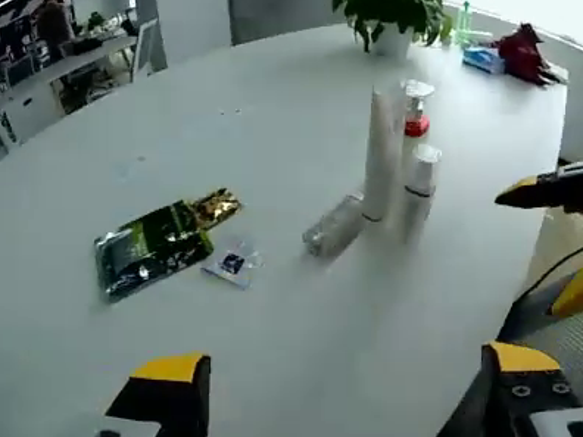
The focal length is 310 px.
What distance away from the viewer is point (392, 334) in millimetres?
270

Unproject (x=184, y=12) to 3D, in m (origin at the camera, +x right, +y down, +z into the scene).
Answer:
(-1.029, -1.828, 2.252)

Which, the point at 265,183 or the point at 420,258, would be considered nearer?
the point at 420,258

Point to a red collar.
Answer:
(415,121)

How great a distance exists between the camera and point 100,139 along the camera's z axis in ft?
2.06

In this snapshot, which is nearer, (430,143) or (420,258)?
(420,258)

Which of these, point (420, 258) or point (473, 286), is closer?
point (473, 286)

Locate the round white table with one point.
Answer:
(118, 121)

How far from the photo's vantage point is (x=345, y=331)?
279mm

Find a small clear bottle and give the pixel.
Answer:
[331,222]

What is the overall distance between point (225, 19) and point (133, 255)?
3019mm

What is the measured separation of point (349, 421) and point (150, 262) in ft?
0.93

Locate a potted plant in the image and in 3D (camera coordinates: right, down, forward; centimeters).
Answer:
(395,0), at (29.3, -65.9, 73.3)

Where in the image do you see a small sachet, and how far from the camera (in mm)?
(233,264), 347 mm

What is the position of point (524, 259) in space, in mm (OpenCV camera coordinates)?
(287, 55, 305)

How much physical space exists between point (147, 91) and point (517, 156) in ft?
3.21

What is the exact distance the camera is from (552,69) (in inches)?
37.39

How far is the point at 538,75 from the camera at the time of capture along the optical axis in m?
0.78

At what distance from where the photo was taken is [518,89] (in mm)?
735

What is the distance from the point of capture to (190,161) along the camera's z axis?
1.673 feet

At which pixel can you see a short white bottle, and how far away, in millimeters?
(421,187), 280 millimeters

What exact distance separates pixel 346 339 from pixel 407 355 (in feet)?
0.19

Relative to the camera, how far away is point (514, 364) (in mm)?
76
